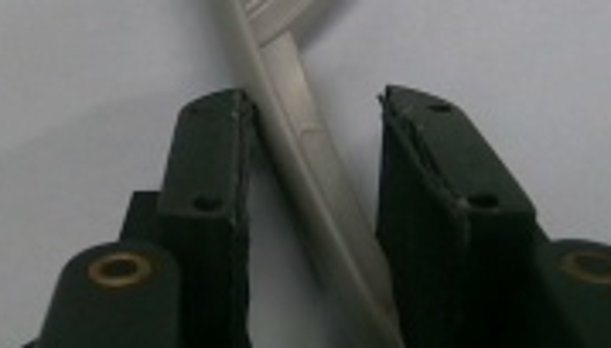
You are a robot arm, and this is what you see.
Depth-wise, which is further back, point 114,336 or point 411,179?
point 411,179
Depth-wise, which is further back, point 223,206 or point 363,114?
point 363,114
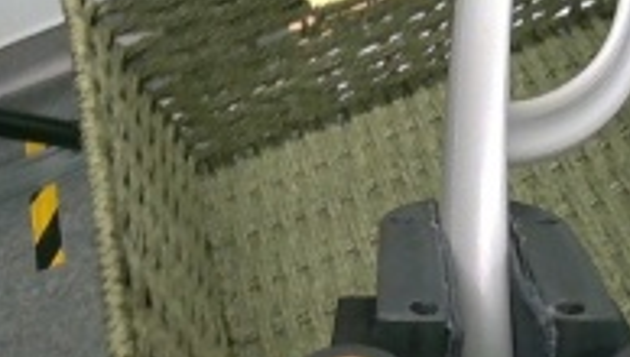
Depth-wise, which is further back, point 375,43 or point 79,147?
point 79,147
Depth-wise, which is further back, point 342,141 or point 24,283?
point 24,283
